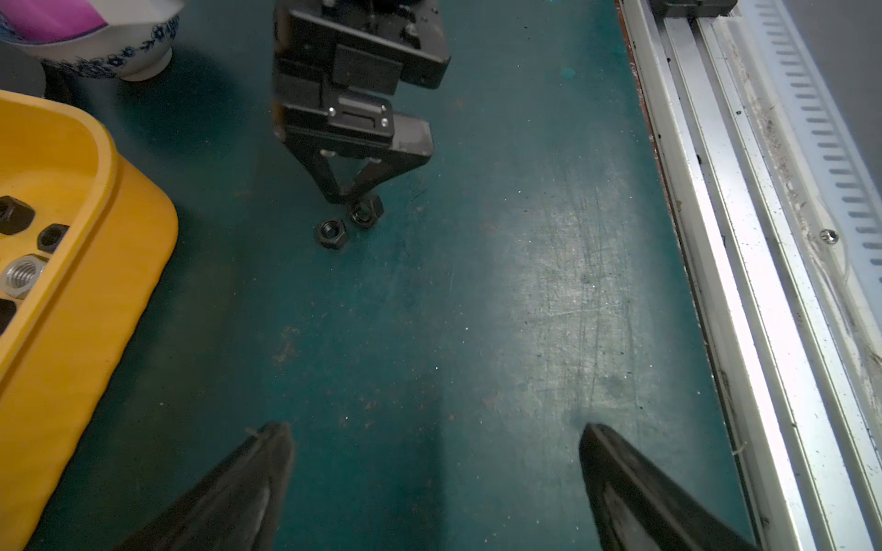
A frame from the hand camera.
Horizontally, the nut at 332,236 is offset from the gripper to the left.
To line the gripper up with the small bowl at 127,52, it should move 21.3 cm to the left and 11.6 cm up.
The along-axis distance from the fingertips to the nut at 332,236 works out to 13.2 cm.
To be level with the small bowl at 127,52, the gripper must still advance 19.0 cm.
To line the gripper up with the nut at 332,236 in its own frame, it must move 1.2 cm up.
